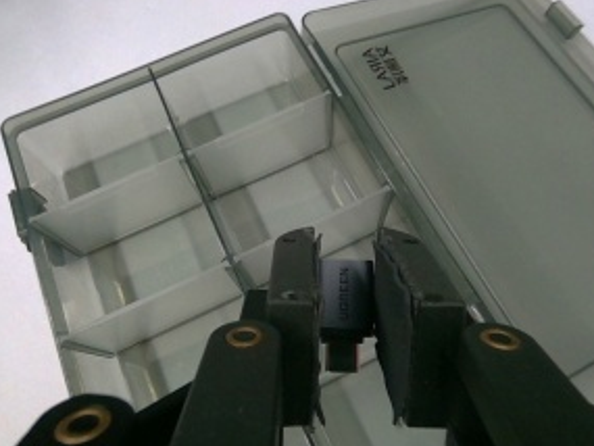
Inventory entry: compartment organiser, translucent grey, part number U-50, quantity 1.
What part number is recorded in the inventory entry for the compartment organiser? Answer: The recorded part number is U-50.
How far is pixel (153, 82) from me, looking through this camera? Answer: 19.3cm
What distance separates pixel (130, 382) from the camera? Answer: 18.4cm
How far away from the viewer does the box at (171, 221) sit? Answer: 21.0cm
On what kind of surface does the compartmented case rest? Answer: A plain, whitish surface.
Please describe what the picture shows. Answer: A dark robotic gripper holds a small grey object with lettering above an open, translucent plastic case divided into compartments.
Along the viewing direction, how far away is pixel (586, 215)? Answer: 20.0cm
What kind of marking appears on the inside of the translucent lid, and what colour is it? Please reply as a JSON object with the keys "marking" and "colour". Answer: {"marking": "printed lettering", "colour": "black"}
